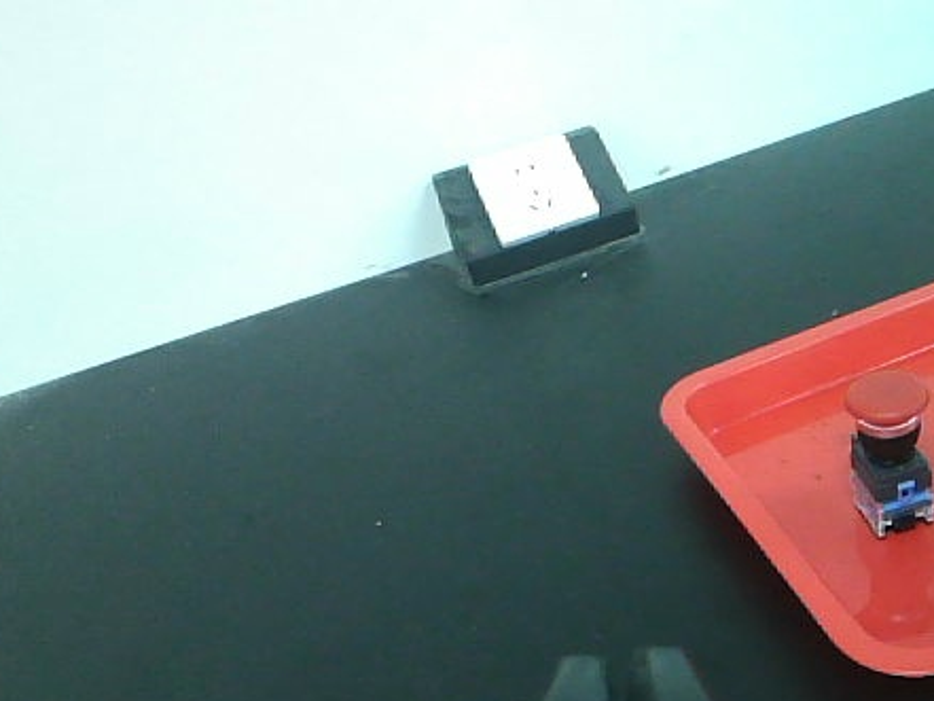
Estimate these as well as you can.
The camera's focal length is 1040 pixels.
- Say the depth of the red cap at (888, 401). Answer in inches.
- 18.9 inches
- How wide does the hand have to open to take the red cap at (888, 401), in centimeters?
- 3.6 centimeters
